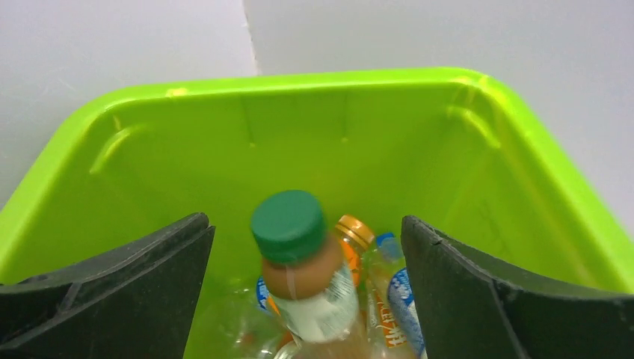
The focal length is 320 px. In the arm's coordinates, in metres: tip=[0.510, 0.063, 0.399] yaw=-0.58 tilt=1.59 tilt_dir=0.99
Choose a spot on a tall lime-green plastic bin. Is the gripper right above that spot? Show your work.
Tall lime-green plastic bin: at (419, 142)
Spot straight below the gripper: (304, 226)
Error right in the picture ≈ 0.085 m
Error up in the picture ≈ 0.107 m
Picture right, in the arm's axes = (cos(yaw), sin(yaw)) = (cos(-0.58), sin(-0.58)) = (0.836, -0.548)
Picture up, in the arm's axes = (-sin(yaw), cos(yaw)) = (0.548, 0.836)
Move = error right × picture right + error up × picture up = 0.085 × (0.836, -0.548) + 0.107 × (0.548, 0.836) = (0.130, 0.043) m
New position = tip + move = (0.510, 0.063) + (0.130, 0.043) = (0.640, 0.106) m
Length of the move = √(0.130² + 0.043²) = 0.137 m
Lined up (within 0.02 m)? 0.137 ≥ 0.02, so no
